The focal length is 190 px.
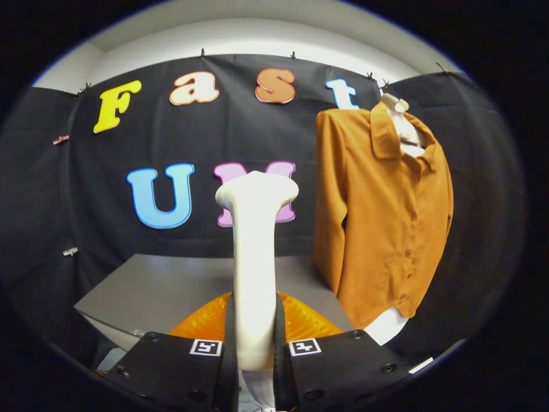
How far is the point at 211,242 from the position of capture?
0.804 metres

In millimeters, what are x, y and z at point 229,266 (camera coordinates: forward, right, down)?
(436, -110, 175)

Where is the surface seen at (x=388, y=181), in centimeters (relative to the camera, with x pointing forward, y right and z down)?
(33.3, 23.5, -6.0)

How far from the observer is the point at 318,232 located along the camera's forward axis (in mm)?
380

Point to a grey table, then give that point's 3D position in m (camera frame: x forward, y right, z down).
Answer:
(161, 289), at (0.306, -0.236, 0.202)

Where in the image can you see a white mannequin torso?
(402, 120)

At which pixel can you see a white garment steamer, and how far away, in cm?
(254, 252), 13.0 cm

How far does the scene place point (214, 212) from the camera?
0.789 meters

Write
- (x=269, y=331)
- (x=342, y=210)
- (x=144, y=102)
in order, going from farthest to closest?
(x=144, y=102) → (x=342, y=210) → (x=269, y=331)

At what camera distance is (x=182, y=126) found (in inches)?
26.53

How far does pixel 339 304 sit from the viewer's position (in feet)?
0.984

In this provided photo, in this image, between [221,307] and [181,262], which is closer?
[221,307]

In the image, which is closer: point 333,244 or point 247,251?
point 247,251

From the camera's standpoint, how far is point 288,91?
0.780 m

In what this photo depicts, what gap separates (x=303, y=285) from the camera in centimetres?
37.1

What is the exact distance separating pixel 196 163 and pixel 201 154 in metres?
0.052

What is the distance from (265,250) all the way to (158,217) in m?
0.754

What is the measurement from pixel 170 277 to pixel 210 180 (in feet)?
1.699

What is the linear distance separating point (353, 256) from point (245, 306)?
290 millimetres

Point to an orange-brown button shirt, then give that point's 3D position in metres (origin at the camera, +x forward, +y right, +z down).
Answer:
(381, 217), at (0.337, 0.219, 0.025)

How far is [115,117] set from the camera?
21.01 inches
